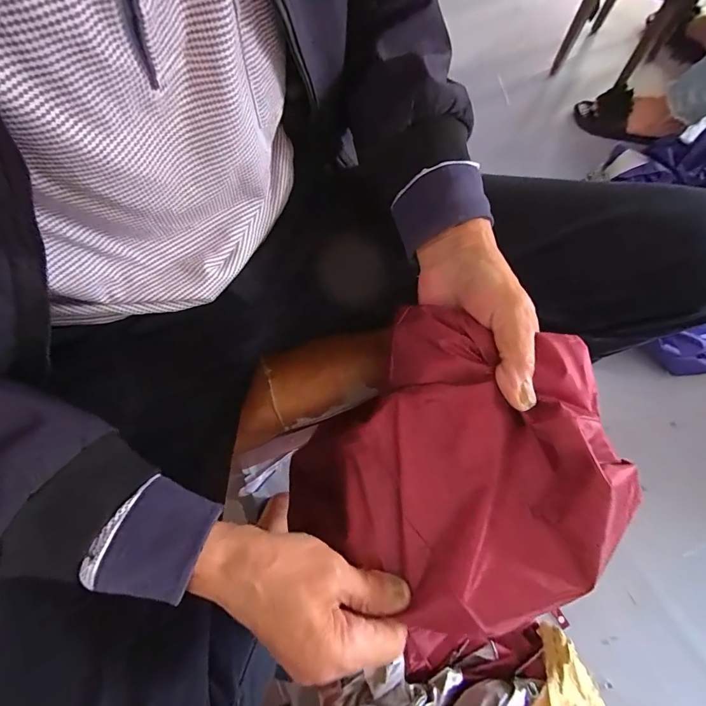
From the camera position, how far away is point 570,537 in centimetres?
25.7

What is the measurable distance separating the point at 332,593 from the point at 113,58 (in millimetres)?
296

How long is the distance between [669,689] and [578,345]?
0.766 metres

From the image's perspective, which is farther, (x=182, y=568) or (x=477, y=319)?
(x=477, y=319)

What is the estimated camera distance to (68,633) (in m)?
0.241

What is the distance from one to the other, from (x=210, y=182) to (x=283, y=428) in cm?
28.5

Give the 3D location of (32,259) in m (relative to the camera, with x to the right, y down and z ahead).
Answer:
(-0.166, -0.049, 0.208)

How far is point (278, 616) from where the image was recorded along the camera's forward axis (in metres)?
0.227

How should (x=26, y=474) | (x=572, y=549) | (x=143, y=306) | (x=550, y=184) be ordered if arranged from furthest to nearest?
(x=550, y=184), (x=143, y=306), (x=572, y=549), (x=26, y=474)

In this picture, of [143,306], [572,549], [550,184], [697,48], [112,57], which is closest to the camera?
[112,57]

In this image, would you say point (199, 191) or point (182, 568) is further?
point (199, 191)

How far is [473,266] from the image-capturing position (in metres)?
0.284

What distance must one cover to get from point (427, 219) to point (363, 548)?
0.843ft

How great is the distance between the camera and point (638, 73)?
117.7 cm

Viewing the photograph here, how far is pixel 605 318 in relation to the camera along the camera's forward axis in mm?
394

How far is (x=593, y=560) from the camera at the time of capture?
0.822 feet

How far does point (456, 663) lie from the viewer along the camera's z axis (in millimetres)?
592

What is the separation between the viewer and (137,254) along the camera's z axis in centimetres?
28.5

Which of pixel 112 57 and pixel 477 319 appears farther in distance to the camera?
pixel 477 319

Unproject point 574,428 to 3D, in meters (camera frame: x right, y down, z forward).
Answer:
(0.137, 0.047, 0.249)

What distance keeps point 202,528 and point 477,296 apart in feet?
0.768

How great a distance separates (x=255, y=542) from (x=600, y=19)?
5.435ft

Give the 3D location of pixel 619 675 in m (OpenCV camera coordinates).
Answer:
(0.442, 0.533, 0.663)
